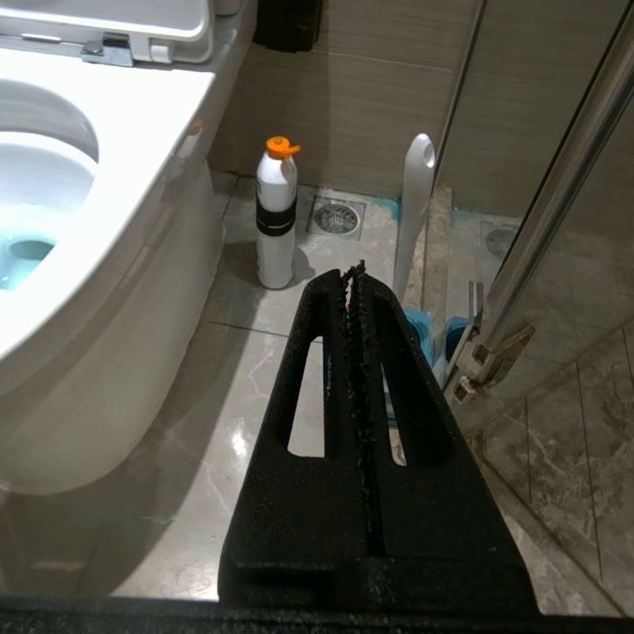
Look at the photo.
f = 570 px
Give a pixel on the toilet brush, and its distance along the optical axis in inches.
<414, 188>, 20.5 in
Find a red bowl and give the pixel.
I don't see the red bowl anywhere in the frame.
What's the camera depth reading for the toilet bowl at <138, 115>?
I'd estimate 21.9 in.
